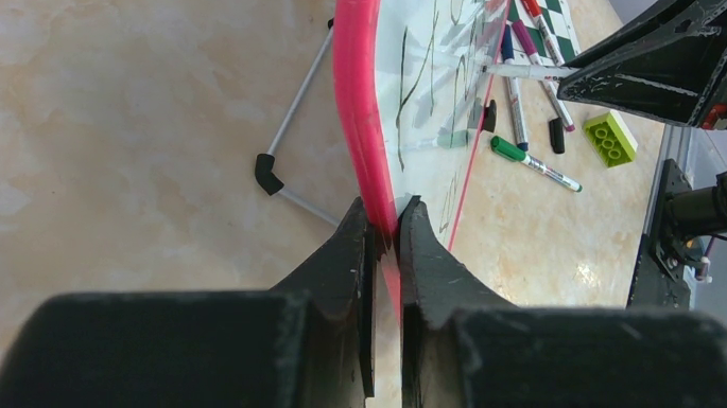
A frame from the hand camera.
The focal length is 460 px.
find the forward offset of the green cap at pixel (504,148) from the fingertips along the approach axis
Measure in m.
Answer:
I'd say 0.203 meters.
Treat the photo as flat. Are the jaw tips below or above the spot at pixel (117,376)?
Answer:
The jaw tips appear above the spot at pixel (117,376) in the photo.
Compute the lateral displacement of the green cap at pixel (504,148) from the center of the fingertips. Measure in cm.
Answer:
I'd say 11.2 centimeters right.
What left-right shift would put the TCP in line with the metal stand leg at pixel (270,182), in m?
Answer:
I'd say 0.070 meters left.
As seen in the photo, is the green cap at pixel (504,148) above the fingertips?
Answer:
Yes.
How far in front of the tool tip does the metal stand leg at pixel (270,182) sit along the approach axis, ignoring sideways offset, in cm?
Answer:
Close to 8.5 centimeters.
